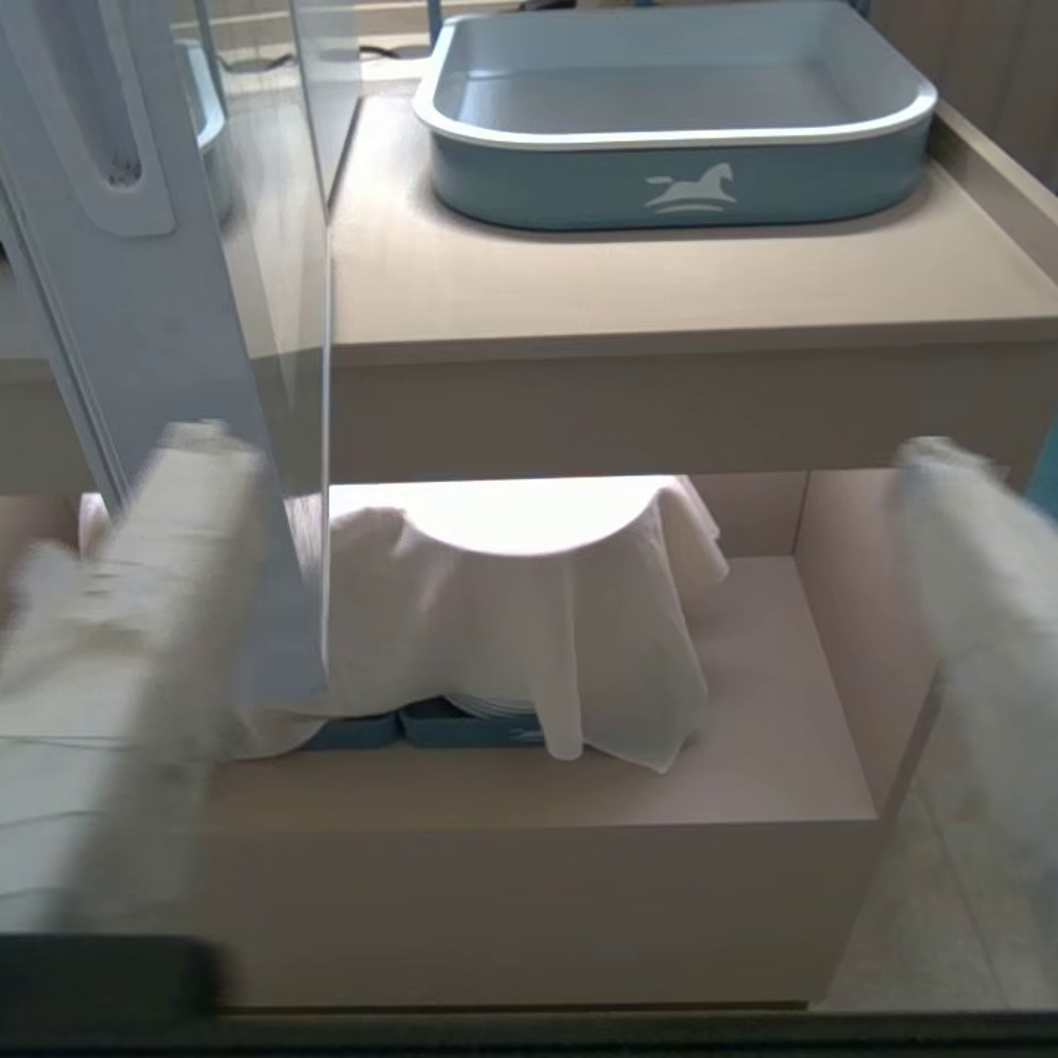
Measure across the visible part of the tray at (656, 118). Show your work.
Actual size ≈ 31.6 cm
Edges: (429, 129), (935, 105)
Apparent size = √((935 - 429)² + (129 - 105)²) = 507 px
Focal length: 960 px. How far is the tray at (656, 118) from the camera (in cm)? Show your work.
Depth = focal length × actual size / apparent size = 960 × 31.6 / 507 = 59.8 cm
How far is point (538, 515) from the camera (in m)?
0.769
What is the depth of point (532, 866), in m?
0.884
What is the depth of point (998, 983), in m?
1.104
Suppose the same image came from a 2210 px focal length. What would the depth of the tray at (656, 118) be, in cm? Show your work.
Depth = focal length × actual size / apparent size = 2210 × 31.6 / 507 = 137.7 cm
